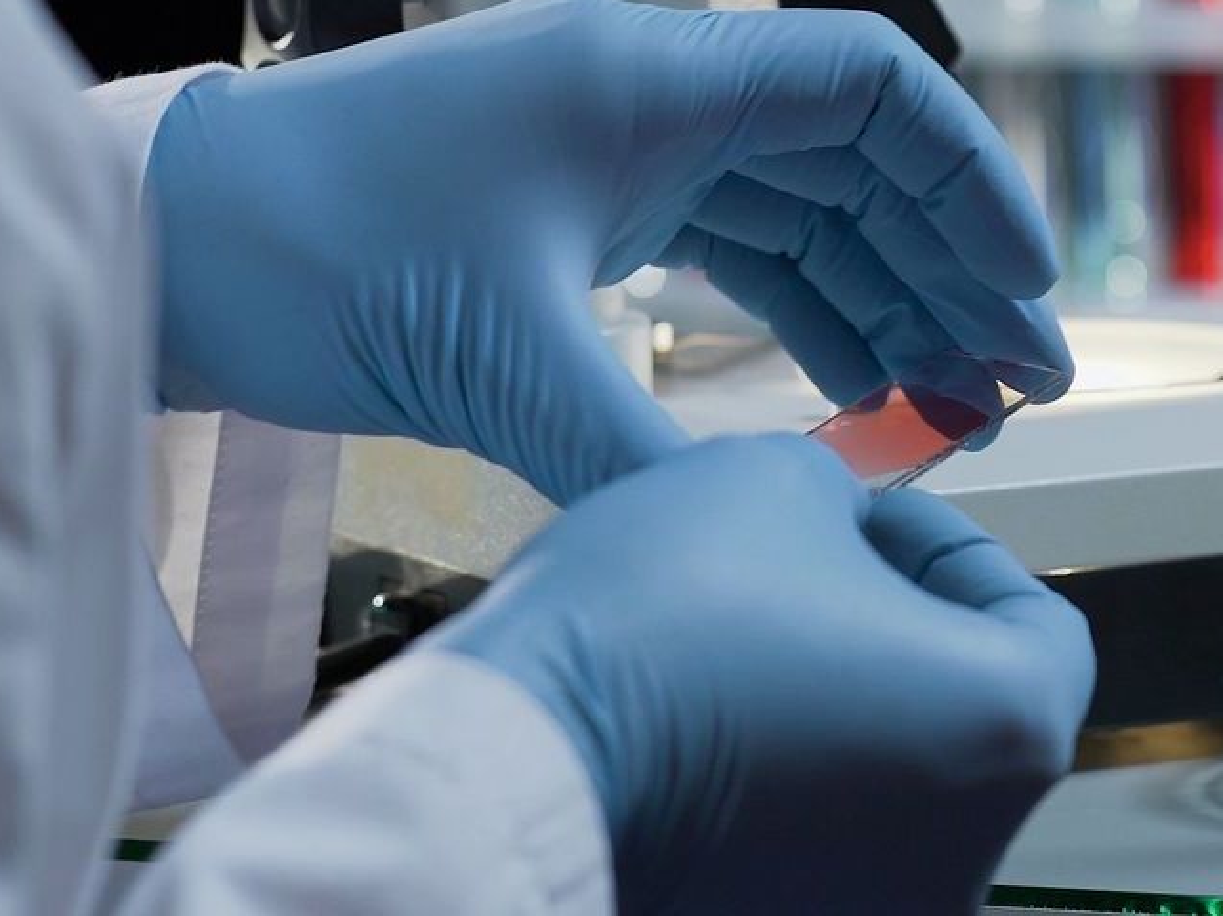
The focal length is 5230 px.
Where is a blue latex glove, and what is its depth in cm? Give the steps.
Position in the image: (567, 197)
Edges: (165, 247), (1029, 189)
Span in the image = sqrt((1029 - 165)^2 + (247 - 189)^2) = 866 px
Real span: about 15.2 cm
Distance from the camera = focal length * real span / span in the image = 5230 * 15.2 / 866 = 91.8 cm
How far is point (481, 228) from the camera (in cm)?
90.1
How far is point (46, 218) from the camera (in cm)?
75.3
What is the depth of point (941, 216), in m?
0.95
